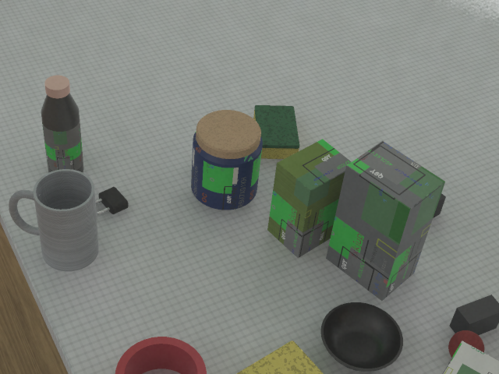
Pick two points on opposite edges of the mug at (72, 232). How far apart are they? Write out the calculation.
Actual span ≈ 12.2 cm
Edges: (40, 179), (90, 263)
Apparent span = √((90 - 40)² + (263 - 179)²) = 98 px
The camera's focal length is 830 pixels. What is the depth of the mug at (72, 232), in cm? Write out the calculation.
Depth = focal length × actual span / apparent span = 830 × 12.2 / 98 = 103.3 cm
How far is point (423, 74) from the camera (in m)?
1.35
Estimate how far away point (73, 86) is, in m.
1.26
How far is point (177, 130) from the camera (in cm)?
120.6
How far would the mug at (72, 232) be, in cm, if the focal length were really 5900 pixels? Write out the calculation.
Depth = focal length × actual span / apparent span = 5900 × 12.2 / 98 = 734.5 cm
